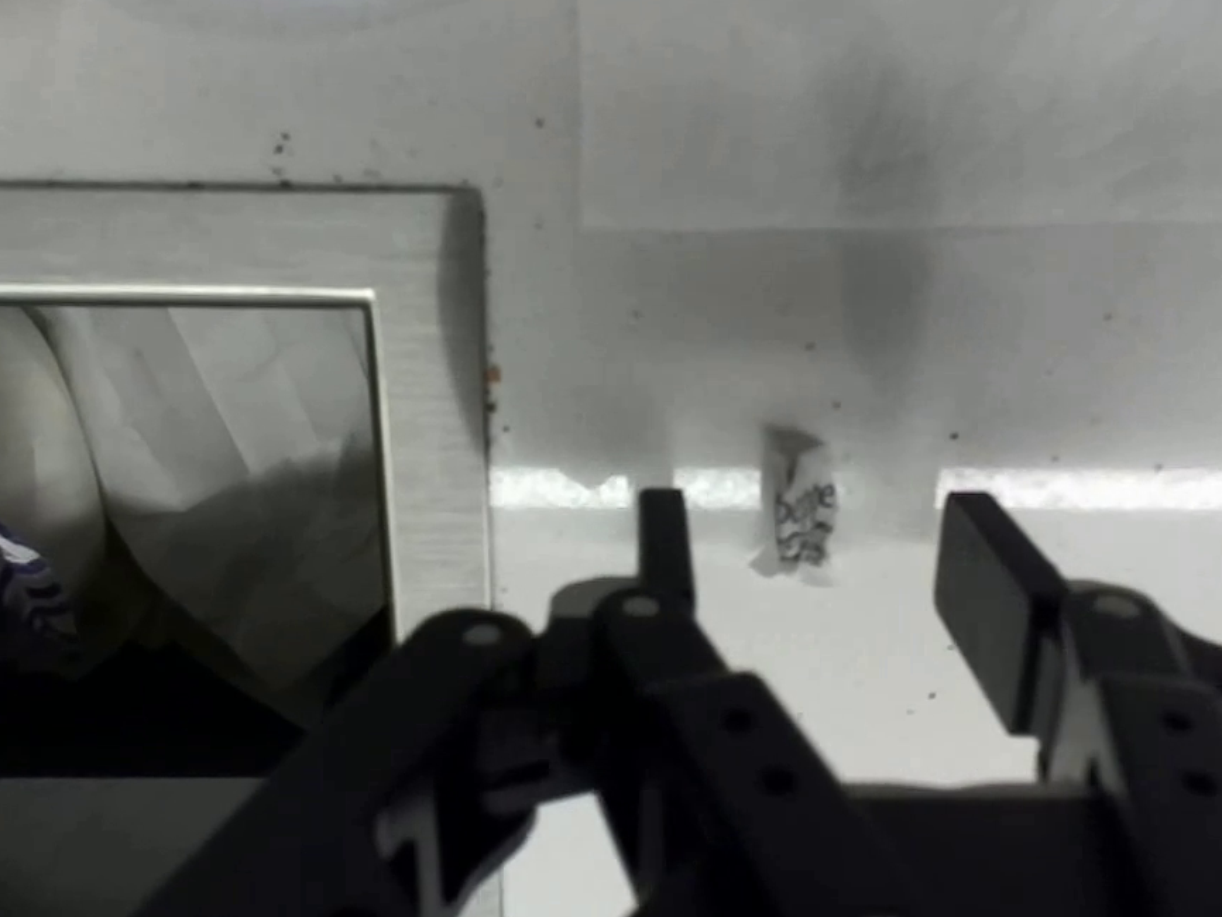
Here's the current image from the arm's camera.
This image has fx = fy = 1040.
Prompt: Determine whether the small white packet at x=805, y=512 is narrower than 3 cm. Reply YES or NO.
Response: YES

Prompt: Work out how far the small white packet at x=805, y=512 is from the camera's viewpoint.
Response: approx. 18.1 cm

